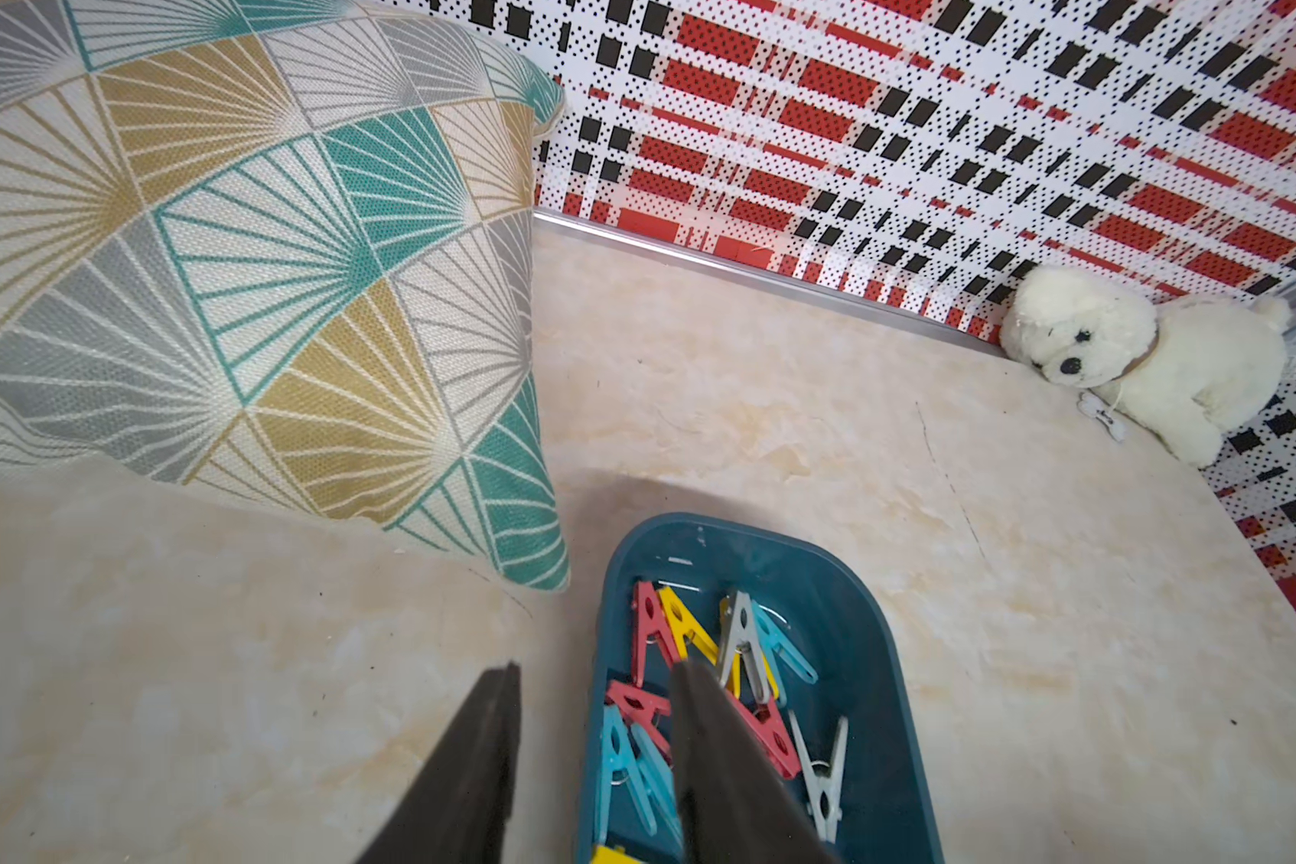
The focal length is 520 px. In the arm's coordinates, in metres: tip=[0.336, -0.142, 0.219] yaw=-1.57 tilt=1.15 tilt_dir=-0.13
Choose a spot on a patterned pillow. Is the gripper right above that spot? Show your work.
Patterned pillow: pixel (193, 177)
Spot straight below the gripper: (476, 780)
Offset right in the picture ≈ -0.146 m
Offset up in the picture ≈ 0.167 m
Picture right, in the arm's axes = (cos(yaw), sin(yaw)) = (cos(-1.57), sin(-1.57)) = (0.001, -1.000)
Picture up, in the arm's axes = (-sin(yaw), cos(yaw)) = (1.000, 0.001)
Move = offset right × picture right + offset up × picture up = -0.146 × (0.001, -1.000) + 0.167 × (1.000, 0.001) = (0.167, 0.146) m
Goal = tip + move = (0.336, -0.142) + (0.167, 0.146) = (0.503, 0.004) m
Length of the move = √(0.167² + 0.146²) = 0.222 m
Lined up (within 0.02 m)? 0.222 ≥ 0.02, so no
